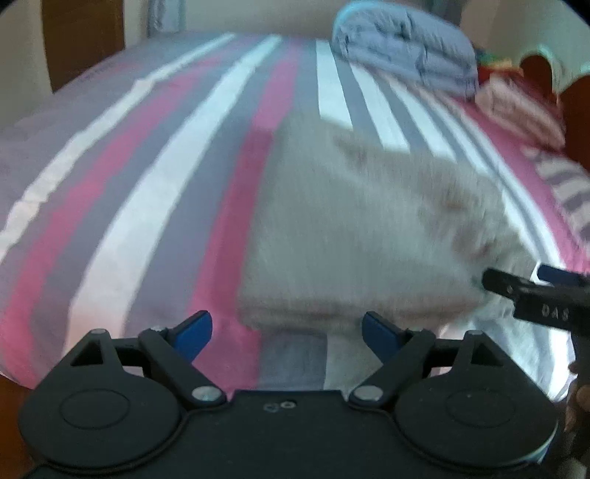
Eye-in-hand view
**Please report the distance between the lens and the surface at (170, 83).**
39.6 centimeters

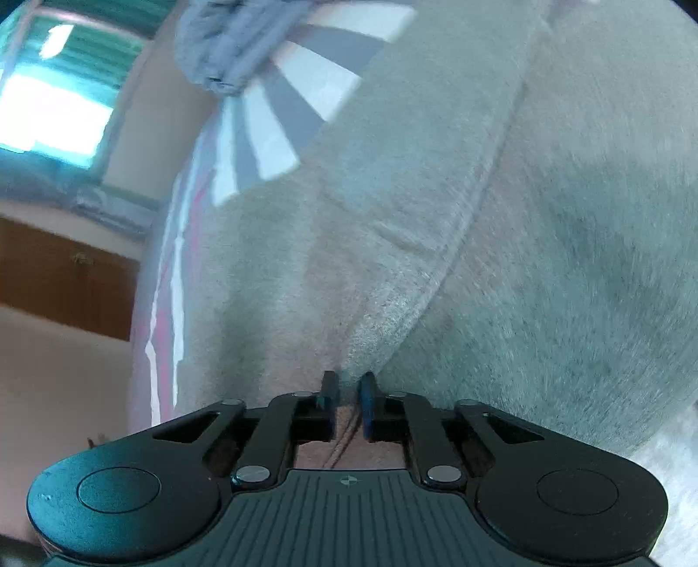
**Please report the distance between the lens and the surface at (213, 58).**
51.3 centimeters

